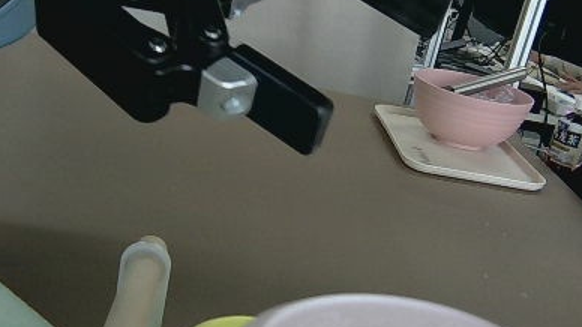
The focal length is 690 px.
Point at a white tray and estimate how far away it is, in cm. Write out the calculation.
Pixel: (500, 164)
Endpoints: (386, 130), (544, 184)
Span in pixels = √((544 − 386)² + (184 − 130)²) = 167 px
Physical span ≈ 25.9 cm
Depth = focal length × physical span ÷ span in pixels = 690 × 25.9 ÷ 167 = 107.0 cm
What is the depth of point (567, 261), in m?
0.797
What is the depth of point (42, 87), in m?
1.007
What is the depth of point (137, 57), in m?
0.248
